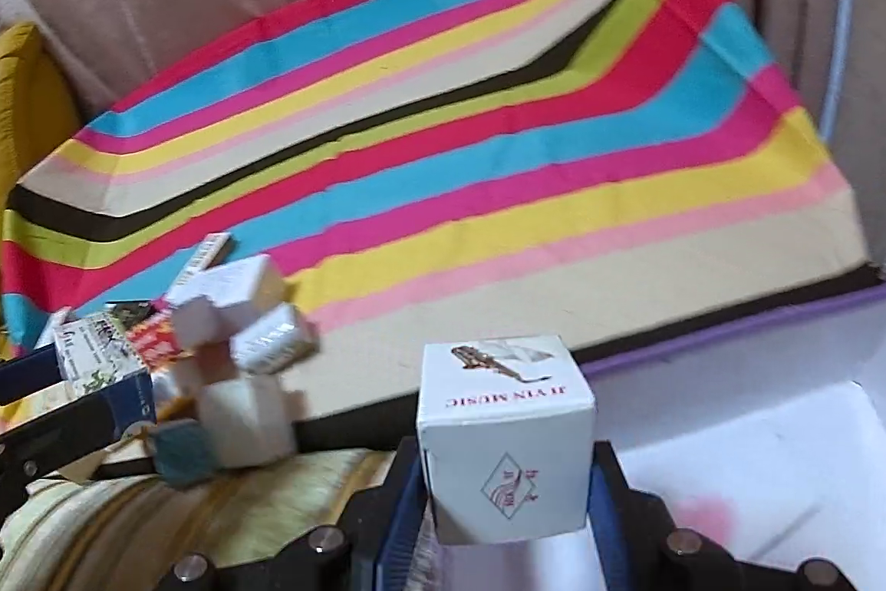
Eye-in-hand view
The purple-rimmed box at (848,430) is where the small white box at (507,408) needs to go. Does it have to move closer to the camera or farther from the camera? farther
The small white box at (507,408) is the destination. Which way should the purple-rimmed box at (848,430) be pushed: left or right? left
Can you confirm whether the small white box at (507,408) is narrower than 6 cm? yes
